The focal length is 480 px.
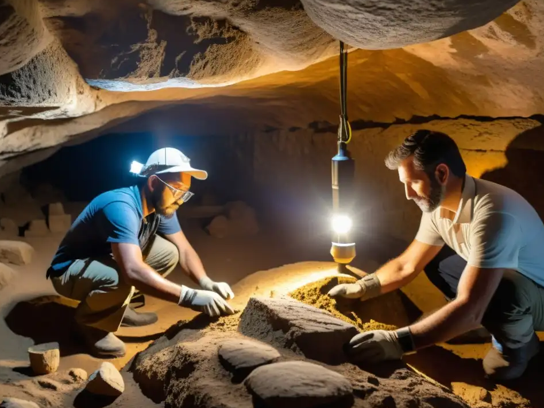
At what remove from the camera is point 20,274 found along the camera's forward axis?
458 centimetres

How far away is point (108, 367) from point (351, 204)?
1.64m

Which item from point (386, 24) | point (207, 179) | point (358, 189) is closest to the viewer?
point (386, 24)

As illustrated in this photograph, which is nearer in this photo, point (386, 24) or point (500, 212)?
point (386, 24)

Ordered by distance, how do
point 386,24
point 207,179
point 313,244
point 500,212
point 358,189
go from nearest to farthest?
point 386,24, point 500,212, point 358,189, point 313,244, point 207,179

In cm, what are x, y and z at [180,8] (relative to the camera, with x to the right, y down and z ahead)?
(-45, -95, 234)

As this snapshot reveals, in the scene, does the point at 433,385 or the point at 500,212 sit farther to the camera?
the point at 500,212

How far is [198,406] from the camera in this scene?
78.3 inches

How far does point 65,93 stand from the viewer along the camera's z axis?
2803mm

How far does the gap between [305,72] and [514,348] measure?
2.62m

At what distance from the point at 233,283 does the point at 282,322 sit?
8.12 feet

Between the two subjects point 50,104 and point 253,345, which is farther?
point 50,104

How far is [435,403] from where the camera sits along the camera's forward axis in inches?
75.7

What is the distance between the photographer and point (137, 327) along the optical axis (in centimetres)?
402

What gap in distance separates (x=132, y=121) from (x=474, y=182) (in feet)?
17.3

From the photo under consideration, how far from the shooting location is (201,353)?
235 centimetres

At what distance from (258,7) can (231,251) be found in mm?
3882

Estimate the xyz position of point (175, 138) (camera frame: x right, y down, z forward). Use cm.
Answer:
(-165, -112, 822)

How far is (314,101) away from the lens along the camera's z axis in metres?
5.09

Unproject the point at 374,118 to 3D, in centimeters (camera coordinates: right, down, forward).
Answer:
(96, -80, 451)

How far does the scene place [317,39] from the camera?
8.83ft

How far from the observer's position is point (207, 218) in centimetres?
681

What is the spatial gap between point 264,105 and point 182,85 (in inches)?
103
